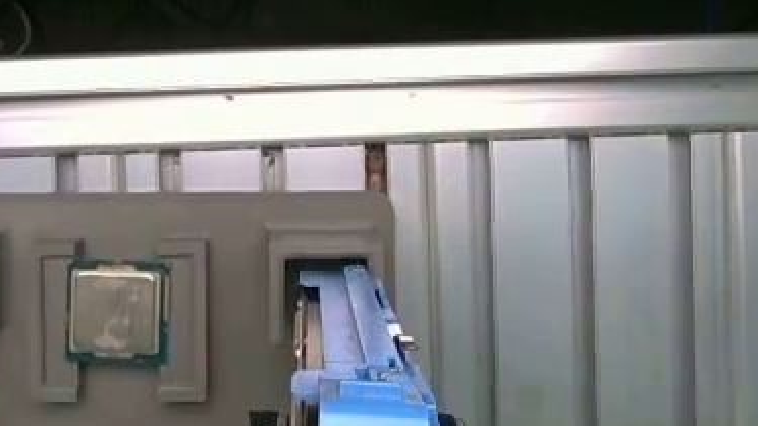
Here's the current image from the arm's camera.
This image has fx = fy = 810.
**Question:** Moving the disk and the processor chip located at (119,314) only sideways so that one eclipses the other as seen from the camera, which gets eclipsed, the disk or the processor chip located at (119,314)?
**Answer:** The processor chip

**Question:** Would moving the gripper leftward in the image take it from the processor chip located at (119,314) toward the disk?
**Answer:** No

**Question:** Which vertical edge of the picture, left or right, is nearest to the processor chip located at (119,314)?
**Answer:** Left

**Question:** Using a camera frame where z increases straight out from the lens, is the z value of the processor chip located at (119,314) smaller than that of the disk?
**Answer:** No

